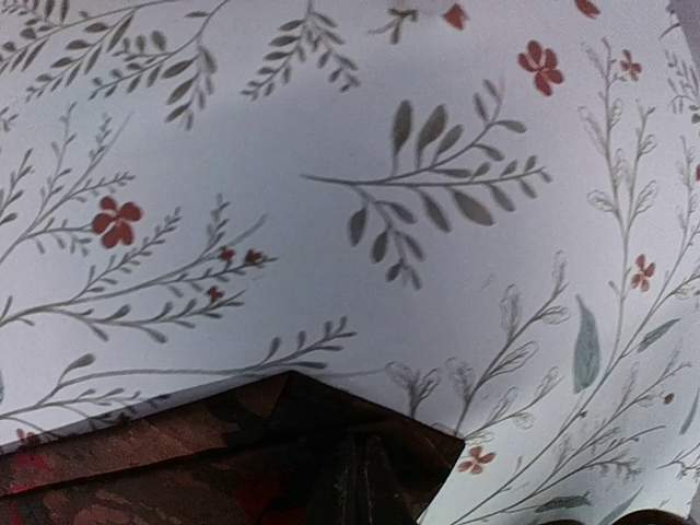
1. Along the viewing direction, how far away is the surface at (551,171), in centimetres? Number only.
9.6
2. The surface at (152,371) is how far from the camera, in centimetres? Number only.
8.8
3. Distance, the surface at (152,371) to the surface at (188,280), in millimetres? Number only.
28
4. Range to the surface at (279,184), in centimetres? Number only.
8.7
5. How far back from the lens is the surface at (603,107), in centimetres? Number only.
9.7
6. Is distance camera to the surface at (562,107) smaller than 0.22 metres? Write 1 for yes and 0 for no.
1
